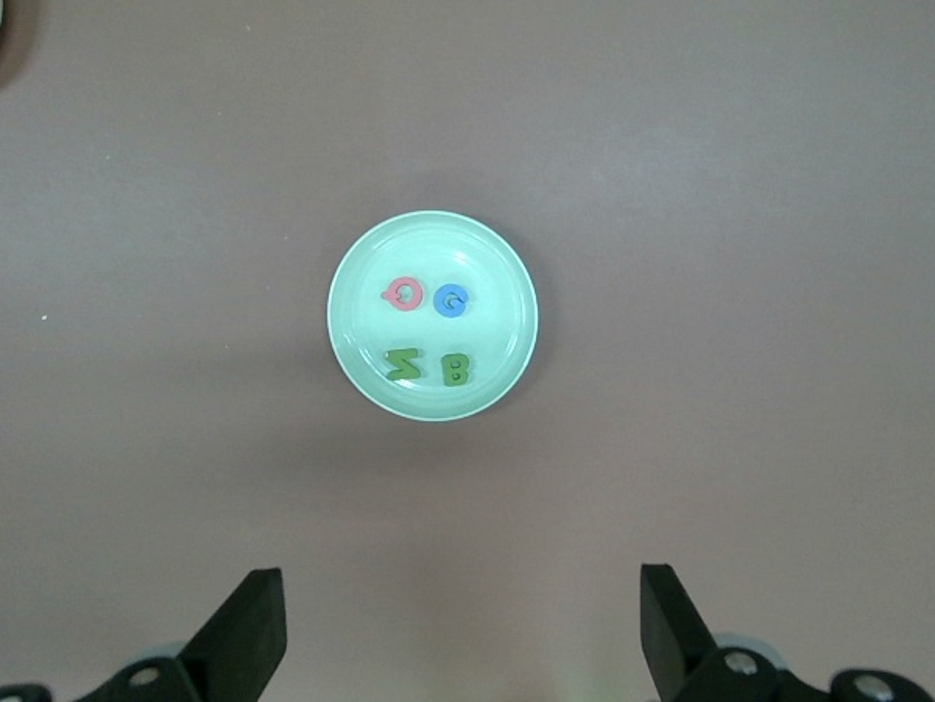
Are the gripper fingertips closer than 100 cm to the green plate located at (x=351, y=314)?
Yep
